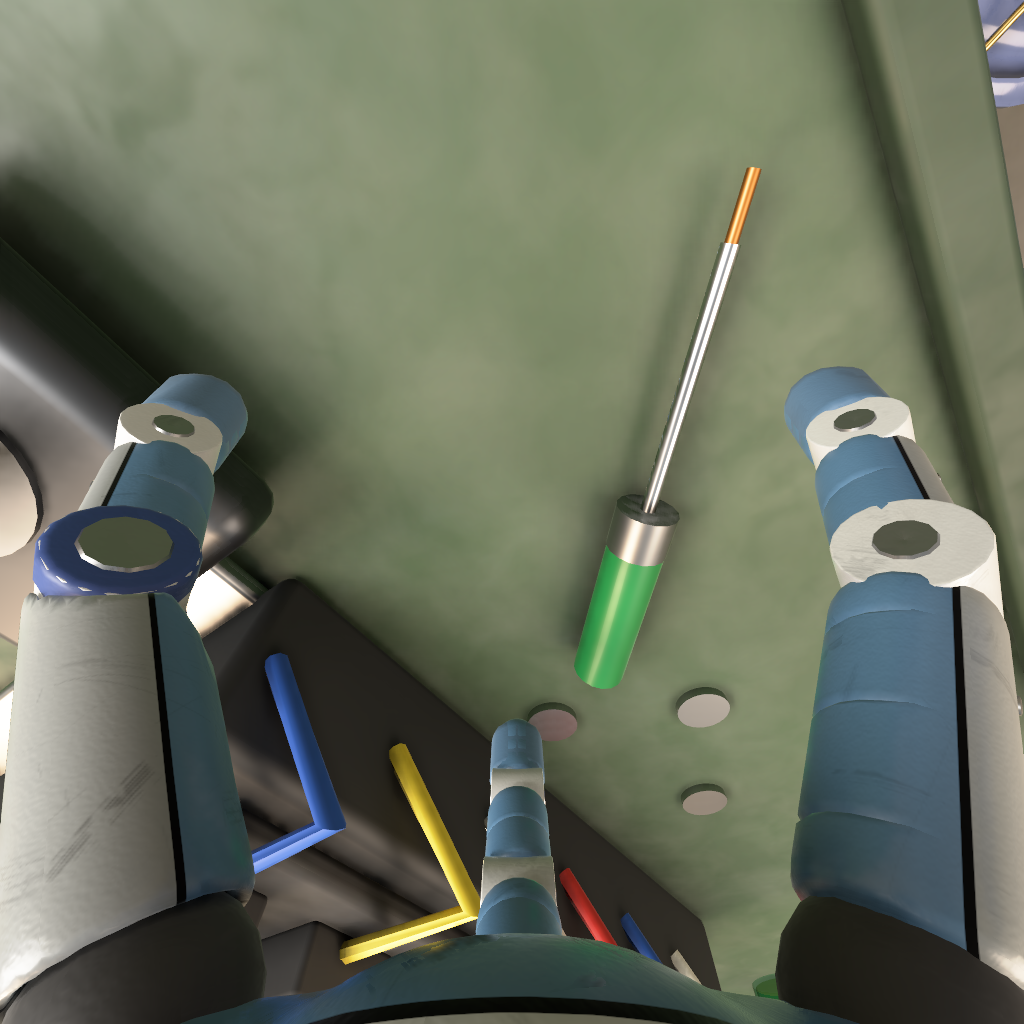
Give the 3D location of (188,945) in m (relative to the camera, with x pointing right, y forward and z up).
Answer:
(-0.027, 0.041, -0.036)

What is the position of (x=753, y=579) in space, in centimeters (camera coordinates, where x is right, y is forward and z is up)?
(12.0, 24.1, -3.4)

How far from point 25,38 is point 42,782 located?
0.215 m

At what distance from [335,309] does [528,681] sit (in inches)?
8.42

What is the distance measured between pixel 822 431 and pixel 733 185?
0.114 metres

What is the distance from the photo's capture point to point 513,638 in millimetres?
263

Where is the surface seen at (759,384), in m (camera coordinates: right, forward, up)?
(0.098, 0.192, 0.051)

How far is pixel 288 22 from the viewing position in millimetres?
140

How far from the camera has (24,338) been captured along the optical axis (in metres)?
0.139

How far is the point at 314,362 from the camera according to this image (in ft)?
0.621

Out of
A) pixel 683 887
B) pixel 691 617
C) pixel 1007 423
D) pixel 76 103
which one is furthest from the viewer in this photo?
pixel 683 887

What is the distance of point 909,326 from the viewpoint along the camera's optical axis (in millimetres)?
181

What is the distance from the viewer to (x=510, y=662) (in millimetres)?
272

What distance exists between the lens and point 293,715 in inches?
7.04

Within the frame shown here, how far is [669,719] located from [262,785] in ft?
0.734

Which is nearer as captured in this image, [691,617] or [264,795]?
[264,795]

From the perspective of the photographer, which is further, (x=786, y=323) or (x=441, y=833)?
(x=441, y=833)

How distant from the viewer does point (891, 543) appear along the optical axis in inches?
2.59

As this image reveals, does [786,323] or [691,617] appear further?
[691,617]

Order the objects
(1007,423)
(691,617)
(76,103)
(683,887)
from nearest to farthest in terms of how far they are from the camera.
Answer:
(76,103) < (1007,423) < (691,617) < (683,887)

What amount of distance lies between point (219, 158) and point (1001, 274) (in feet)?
0.845

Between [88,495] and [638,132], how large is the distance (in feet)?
0.575

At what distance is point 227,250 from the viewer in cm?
17.0
